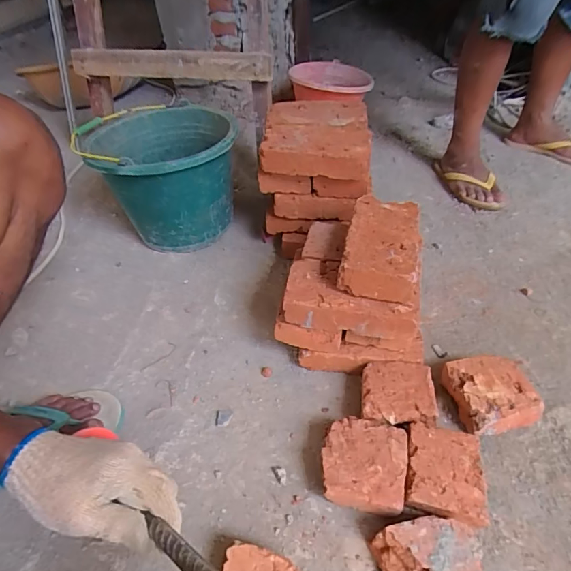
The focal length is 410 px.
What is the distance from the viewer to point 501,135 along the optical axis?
1130mm

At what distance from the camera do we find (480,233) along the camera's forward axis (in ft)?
2.894

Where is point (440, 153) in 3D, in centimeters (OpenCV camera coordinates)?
(41.2, -35.0, 109.1)

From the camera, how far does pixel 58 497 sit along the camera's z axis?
338mm

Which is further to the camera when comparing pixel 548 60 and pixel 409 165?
pixel 409 165

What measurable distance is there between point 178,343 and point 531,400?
1.774ft

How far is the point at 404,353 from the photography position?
24.73 inches

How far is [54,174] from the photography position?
434mm

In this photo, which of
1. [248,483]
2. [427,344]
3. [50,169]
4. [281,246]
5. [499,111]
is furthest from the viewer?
[499,111]

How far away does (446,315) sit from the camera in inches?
29.09

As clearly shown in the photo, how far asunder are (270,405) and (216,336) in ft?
0.543

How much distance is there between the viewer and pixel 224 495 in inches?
21.28

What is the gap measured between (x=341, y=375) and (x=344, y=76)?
0.902 m

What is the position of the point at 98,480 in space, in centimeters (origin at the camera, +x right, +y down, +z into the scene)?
(-15.6, 16.2, 34.2)

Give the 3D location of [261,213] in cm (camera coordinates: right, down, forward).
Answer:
(-5.6, -17.0, 97.4)

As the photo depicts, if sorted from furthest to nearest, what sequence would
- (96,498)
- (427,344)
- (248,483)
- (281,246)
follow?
(281,246) → (427,344) → (248,483) → (96,498)

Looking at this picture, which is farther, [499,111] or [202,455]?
[499,111]

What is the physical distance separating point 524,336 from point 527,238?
27.1 cm

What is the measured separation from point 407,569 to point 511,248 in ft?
2.121

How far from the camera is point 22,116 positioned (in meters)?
0.381

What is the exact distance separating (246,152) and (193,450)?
33.34 inches

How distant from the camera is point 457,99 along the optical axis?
90.6 cm

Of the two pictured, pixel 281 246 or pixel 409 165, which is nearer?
pixel 281 246
